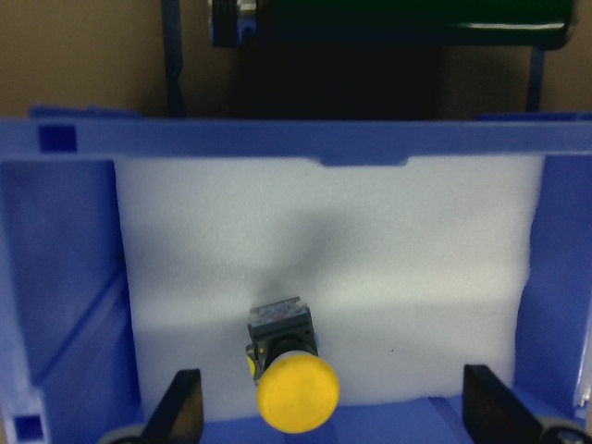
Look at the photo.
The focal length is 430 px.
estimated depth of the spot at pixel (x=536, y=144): 151 mm
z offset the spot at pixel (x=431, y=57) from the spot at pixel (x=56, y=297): 111 mm
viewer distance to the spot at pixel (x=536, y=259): 286 mm
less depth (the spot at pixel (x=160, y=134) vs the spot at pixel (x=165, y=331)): the spot at pixel (x=160, y=134)
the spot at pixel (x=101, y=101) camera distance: 256 mm
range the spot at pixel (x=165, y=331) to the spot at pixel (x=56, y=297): 102 mm
